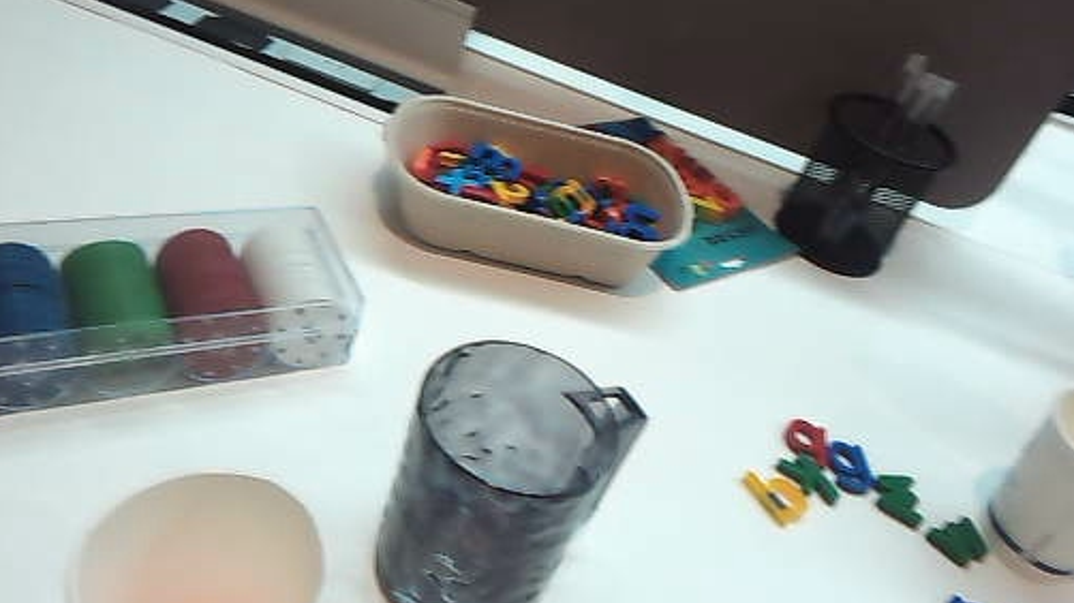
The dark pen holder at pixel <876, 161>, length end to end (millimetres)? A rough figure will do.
~119mm

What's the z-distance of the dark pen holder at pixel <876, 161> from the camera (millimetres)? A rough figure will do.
~642mm

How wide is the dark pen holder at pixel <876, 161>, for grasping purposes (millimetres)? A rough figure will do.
~75mm

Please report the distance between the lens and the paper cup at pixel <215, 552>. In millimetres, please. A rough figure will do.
~332mm

